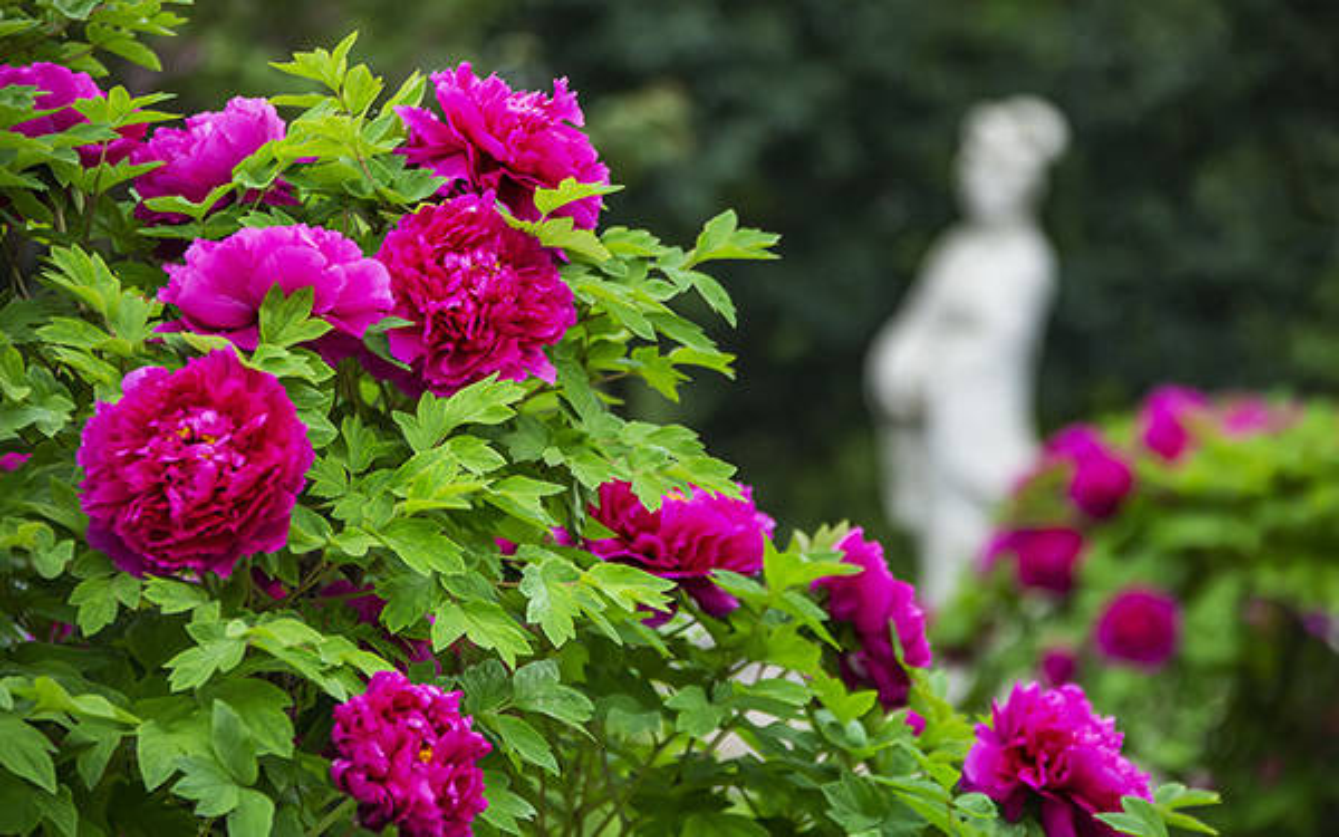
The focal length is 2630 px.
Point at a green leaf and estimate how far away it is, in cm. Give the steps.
Pixel: (458, 411)
Opposite edges: (402, 429), (523, 387)
Size in pixels = sqrt((523 - 402)^2 + (429 - 387)^2) = 128 px
Physical size ≈ 8.2 cm
Distance from the camera = focal length * physical size / size in pixels = 2630 * 8.2 / 128 = 168.5 cm
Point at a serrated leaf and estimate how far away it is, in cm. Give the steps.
Pixel: (480, 628)
Opposite edges: (436, 617), (530, 641)
Size in pixels = sqrt((530 - 436)^2 + (641 - 617)^2) = 97 px
Physical size ≈ 6.0 cm
Distance from the camera = focal length * physical size / size in pixels = 2630 * 6.0 / 97 = 162.7 cm
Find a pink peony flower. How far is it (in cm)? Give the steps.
Pixel: (193, 467)
Opposite edges: (90, 539), (291, 402)
Size in pixels = sqrt((291 - 90)^2 + (539 - 402)^2) = 243 px
Physical size ≈ 14.6 cm
Distance from the camera = focal length * physical size / size in pixels = 2630 * 14.6 / 243 = 158.0 cm
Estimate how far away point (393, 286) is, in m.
1.710
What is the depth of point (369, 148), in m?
1.743
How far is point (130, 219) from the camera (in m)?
1.836
